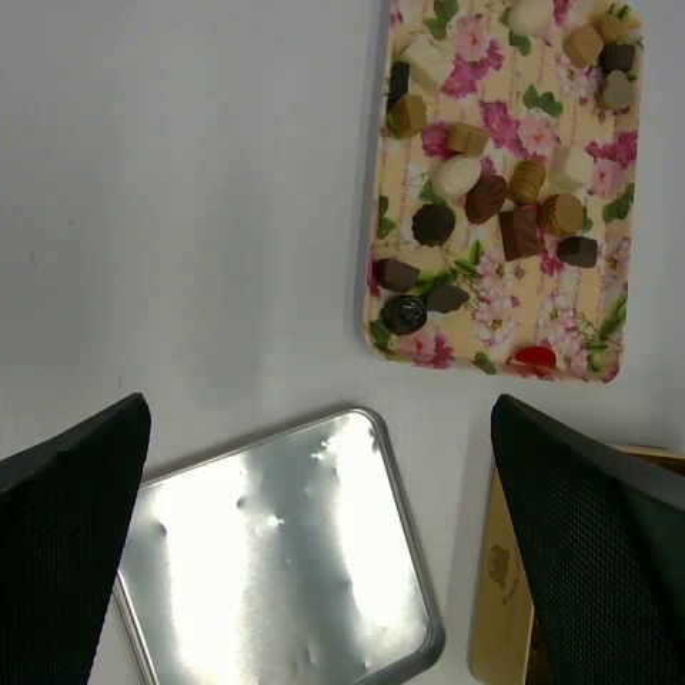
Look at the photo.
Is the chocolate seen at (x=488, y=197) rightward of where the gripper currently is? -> Yes
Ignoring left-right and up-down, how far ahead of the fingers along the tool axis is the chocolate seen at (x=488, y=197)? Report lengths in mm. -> 241 mm
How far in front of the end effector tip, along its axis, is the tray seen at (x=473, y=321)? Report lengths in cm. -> 18.3 cm
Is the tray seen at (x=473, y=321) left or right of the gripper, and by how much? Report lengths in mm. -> 104 mm right
